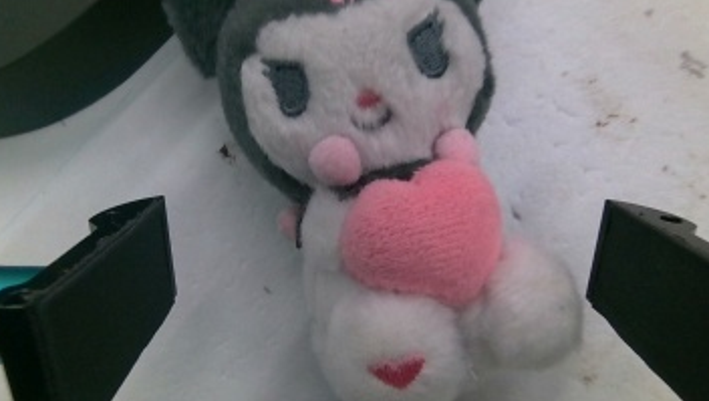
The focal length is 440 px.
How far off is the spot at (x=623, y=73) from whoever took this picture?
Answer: about 13.7cm
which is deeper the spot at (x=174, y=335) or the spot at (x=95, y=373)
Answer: the spot at (x=174, y=335)
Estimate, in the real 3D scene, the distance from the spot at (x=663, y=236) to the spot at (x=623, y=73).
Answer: about 8.1cm
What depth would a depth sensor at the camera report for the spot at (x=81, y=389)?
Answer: about 6.1cm
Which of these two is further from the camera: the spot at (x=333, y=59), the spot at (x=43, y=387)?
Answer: the spot at (x=333, y=59)
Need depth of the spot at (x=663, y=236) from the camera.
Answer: about 7.7cm
